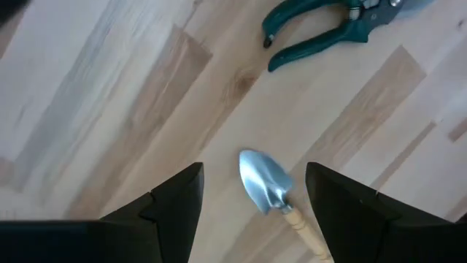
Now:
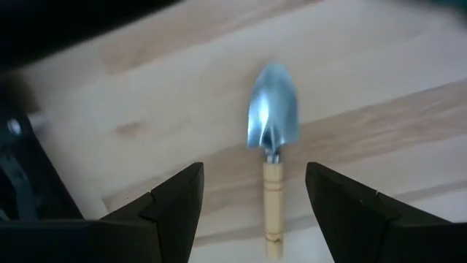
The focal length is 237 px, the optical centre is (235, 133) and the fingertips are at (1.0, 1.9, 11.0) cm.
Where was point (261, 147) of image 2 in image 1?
[273, 207]
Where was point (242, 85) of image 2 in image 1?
[231, 180]
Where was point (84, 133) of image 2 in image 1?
out of view
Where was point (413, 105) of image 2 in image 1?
[355, 109]
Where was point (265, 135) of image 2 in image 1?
[269, 195]
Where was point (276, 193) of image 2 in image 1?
[304, 228]
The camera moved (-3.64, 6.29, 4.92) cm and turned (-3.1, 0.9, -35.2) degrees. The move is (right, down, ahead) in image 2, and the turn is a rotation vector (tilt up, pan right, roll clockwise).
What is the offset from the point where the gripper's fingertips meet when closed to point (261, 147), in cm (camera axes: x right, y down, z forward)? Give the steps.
Match in image 1: (273, 207)
Lens distortion: small
Corrected for the turn = (273, 207) rotated by (3.1, -0.9, 35.2) degrees = (224, 201)
Disparity in y = 201 - 147 = 54 px
Pixels from centre = 201 - 133 = 68 px
Depth = (focal length * move down - pixels from centre * move ahead) / disparity = (237 * 6.29 - 68 * 4.92) / 54 = (1490.73 - 334.56) / 54 = 1156.17 / 54 = 21.4 cm
Right of the camera = (x - centre x) * depth / focal length = (261 - 235) * 21.4 / 237 = 2.3 cm
Down from the camera = (y - centre y) * depth / focal length = (147 - 133) * 21.4 / 237 = 1.3 cm
From the fingertips = (right, down, depth) - fingertips = (2.3, 1.3, 21.4) - (1.0, 1.9, 11.0) = (1.3, -0.6, 10.4) cm
Between the fingers? no
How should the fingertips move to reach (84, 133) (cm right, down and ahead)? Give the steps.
Match in image 1: out of view, so can't triangulate
Depth by eye ~ 22.1 cm
Right of the camera = (x - centre x) * depth / focal length = (84 - 235) * 22.1 / 237 = -14.1 cm
Down from the camera = (y - centre y) * depth / focal length = (133 - 133) * 22.1 / 237 = 0.0 cm
From the fingertips = (right, down, depth) - fingertips = (-14.1, 0.0, 22.1) - (1.0, 1.9, 11.0) = (-15.1, -1.9, 11.1) cm
Between the fingers? no
